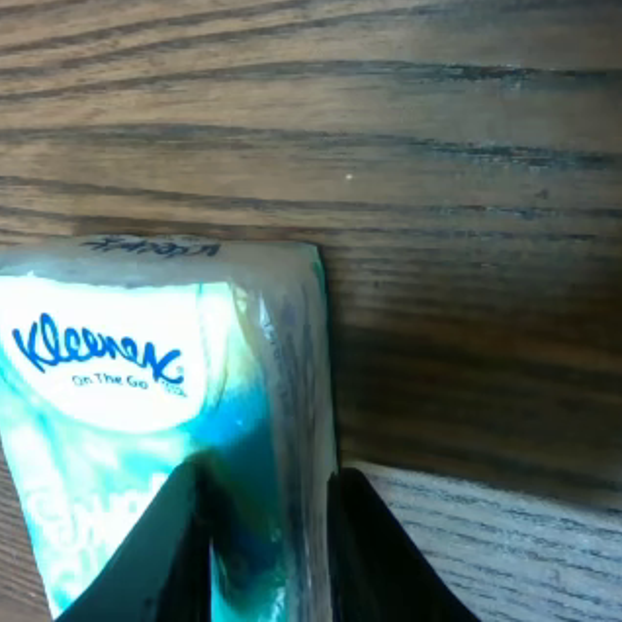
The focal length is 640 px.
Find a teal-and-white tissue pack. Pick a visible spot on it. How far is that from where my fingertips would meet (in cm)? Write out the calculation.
Where the fingertips would meet: at (286, 500), depth ≈ 9.5 cm
Teal-and-white tissue pack: at (151, 337), depth ≈ 8.7 cm
Forward = object depth - fingertip depth = 8.7 - 9.5 = -0.8 cm
Right of the fingertips ≈ -1.9 cm
Down from the fingertips ≈ -2.5 cm
Straight-line distance = √(forward² + right² + down²) = √((-0.8)² + (-1.9)² + (-2.5)²) = 3.2 cm
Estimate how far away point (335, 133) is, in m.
0.090
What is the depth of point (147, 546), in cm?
6.8
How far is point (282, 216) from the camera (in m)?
0.098
